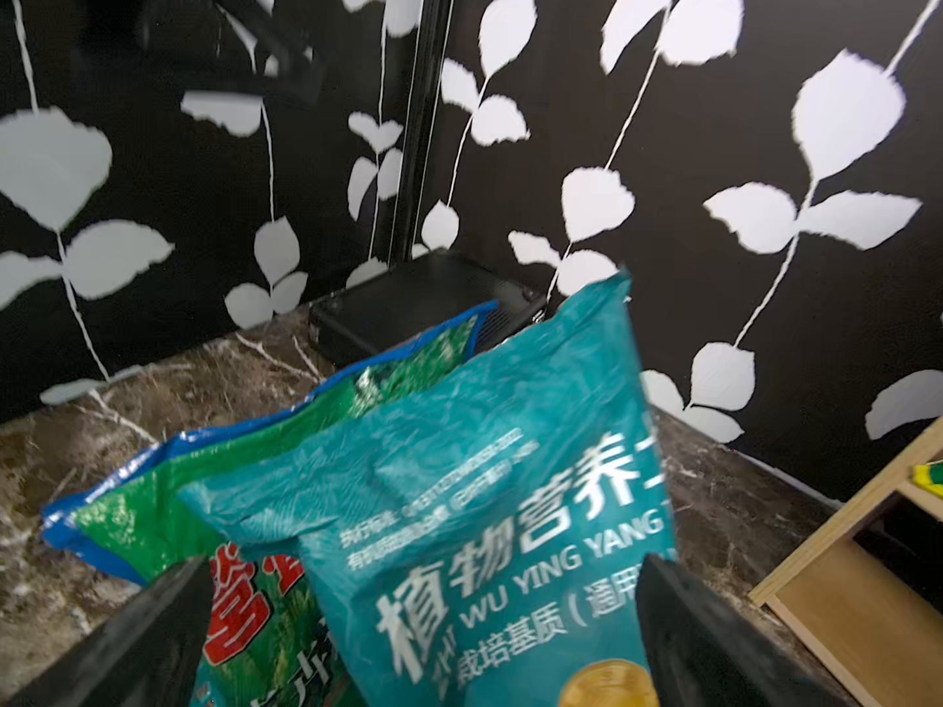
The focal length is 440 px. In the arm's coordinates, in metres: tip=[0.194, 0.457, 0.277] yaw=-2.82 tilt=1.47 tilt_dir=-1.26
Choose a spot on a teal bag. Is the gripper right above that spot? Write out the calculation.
Teal bag: pixel (489, 501)
Going straight down, the gripper lands: below the image
Gap right in the image ≈ 0.029 m
Gap up in the image ≈ 0.047 m
Image right, in the arm's axes = (cos(yaw), sin(yaw)) = (cos(-2.82), sin(-2.82)) = (-0.949, -0.316)
Image up, in the arm's axes = (-sin(yaw), cos(yaw)) = (0.316, -0.949)
Move = gap right × image right + gap up × image up = 0.029 × (-0.949, -0.316) + 0.047 × (0.316, -0.949) = (-0.013, -0.054) m
Goal = tip + move = (0.194, 0.457) + (-0.013, -0.054) = (0.181, 0.403) m
Length of the move = √((-0.013)² + (-0.054)²) = 0.056 m
Lined up (within 0.02 m)? 0.056 ≥ 0.02, so no
